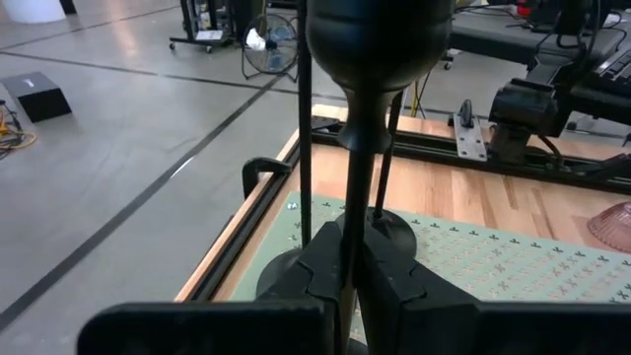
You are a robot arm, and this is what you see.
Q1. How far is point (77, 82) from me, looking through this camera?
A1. The depth is 2.74 meters.

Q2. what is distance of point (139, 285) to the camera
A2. Estimated at 1.29 meters.

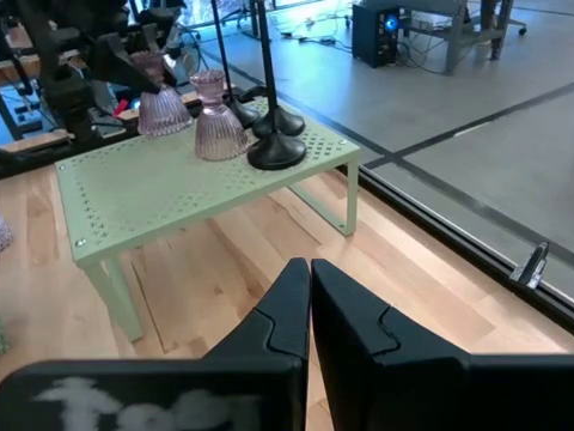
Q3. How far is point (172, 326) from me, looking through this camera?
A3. The depth is 0.44 meters.

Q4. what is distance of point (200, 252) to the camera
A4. Estimated at 0.54 meters.

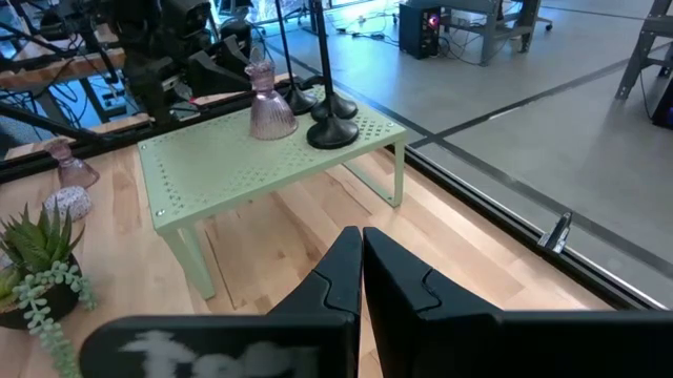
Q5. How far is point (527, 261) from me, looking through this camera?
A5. The depth is 0.43 meters.

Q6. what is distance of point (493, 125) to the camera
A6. Estimated at 2.31 meters.

